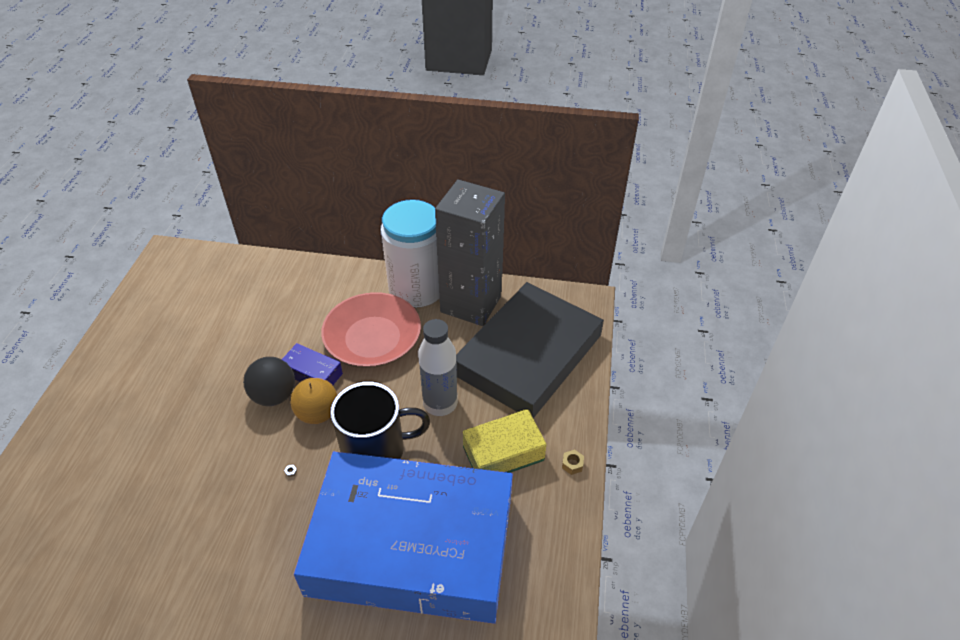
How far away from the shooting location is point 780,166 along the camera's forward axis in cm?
273.6

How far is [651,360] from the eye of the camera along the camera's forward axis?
2.108 m

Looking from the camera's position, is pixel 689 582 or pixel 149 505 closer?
pixel 149 505

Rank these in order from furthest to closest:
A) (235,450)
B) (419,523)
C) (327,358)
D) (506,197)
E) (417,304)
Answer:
1. (506,197)
2. (417,304)
3. (327,358)
4. (235,450)
5. (419,523)

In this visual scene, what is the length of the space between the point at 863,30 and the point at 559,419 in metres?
3.330

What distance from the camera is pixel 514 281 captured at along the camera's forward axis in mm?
1171

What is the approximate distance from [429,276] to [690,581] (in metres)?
0.997

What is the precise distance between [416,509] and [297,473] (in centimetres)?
18.8

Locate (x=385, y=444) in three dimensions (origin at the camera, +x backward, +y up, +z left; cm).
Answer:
(-89.6, -15.0, 11.4)

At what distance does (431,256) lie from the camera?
106.2 centimetres

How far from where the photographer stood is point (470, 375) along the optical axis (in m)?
1.015

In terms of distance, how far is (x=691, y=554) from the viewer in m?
1.655

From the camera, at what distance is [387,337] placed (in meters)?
1.086

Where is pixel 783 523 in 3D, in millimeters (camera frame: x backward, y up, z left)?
(-1067, -293, -436)

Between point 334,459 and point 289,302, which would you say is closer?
point 334,459

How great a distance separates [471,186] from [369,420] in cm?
34.3

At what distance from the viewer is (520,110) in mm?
1251
